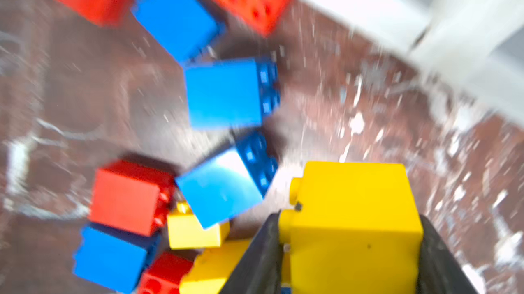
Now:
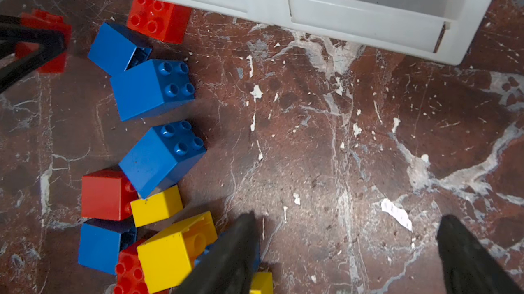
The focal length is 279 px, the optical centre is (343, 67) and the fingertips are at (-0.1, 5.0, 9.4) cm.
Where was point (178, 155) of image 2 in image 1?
[263, 188]
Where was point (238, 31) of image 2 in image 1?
[352, 47]
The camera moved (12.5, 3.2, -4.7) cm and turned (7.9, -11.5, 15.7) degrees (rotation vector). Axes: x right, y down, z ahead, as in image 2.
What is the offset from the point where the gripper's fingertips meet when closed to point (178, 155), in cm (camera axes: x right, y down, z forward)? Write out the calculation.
Match in image 1: (263, 188)
Lens distortion: small
Without the rotation = (263, 188) rotated by (-7.9, 11.5, -15.7) degrees = (359, 244)
Parallax in x = 359 - 178 = 181 px
Pixels from centre = 359 - 343 = 16 px
Depth = (focal length * move right - pixels from centre * move ahead) / parallax = (279 * 12.5 - 16 * (-4.7)) / 181 = (3487.5 - (-75.2)) / 181 = 3562.7 / 181 = 19.7 cm
Right of the camera ~ -11.7 cm
Down from the camera ~ 5.8 cm
Offset = (right, down, depth) - fingertips = (-11.7, 5.8, 19.7) - (-0.1, 5.0, 9.4) = (-11.6, 0.8, 10.3) cm
Between the fingers? no
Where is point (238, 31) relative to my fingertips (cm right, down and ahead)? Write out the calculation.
Match in image 1: (352, 47)
Lens distortion: small
Without the rotation = (352, 47) rotated by (-7.9, 11.5, -15.7) degrees = (408, 76)
Parallax in x = 408 - 238 = 170 px
Pixels from centre = 408 - 343 = 65 px
Depth = (focal length * move right - pixels from centre * move ahead) / parallax = (279 * 12.5 - 65 * (-4.7)) / 170 = (3487.5 - (-305.5)) / 170 = 3793 / 170 = 22.3 cm
Right of the camera ~ -8.5 cm
Down from the camera ~ -2.7 cm
Offset = (right, down, depth) - fingertips = (-8.5, -2.7, 22.3) - (-0.1, 5.0, 9.4) = (-8.4, -7.7, 12.9) cm
Between the fingers? no
